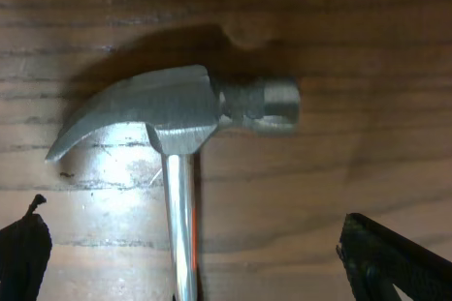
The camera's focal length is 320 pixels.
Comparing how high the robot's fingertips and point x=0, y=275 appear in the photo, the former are higher.
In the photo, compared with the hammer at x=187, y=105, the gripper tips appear lower.
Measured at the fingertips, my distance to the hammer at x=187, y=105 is 1.7 in.
